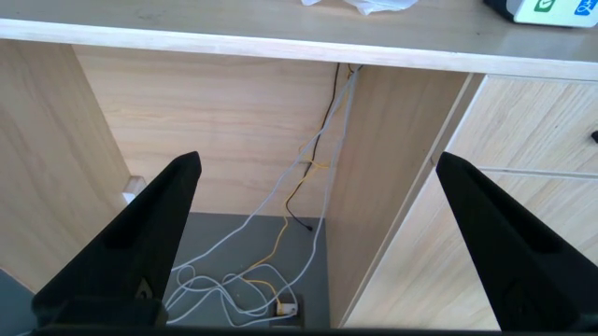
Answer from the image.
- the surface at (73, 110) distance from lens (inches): 32
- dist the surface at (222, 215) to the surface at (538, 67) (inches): 46
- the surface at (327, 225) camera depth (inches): 47
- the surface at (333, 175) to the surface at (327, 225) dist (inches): 9
